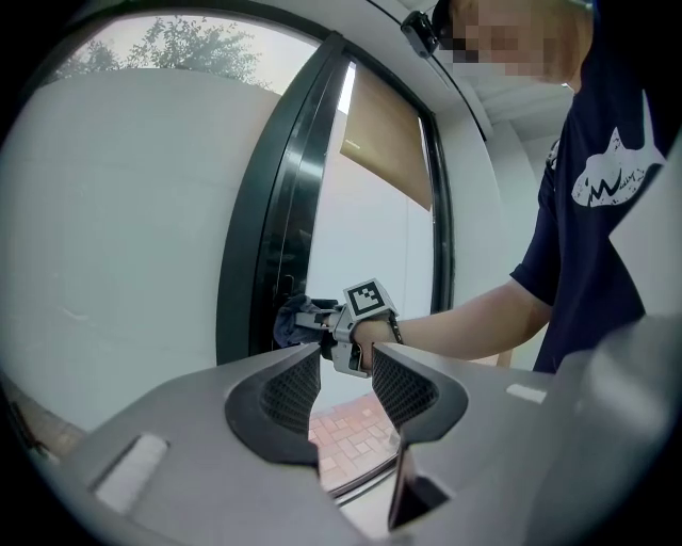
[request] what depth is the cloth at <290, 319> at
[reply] 31.3cm.
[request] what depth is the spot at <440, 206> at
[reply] 86.0cm.
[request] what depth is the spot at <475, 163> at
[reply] 74.1cm.
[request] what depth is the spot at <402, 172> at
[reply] 62.6cm.
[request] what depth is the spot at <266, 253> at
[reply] 30.4cm.
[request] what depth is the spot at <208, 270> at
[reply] 25.2cm.
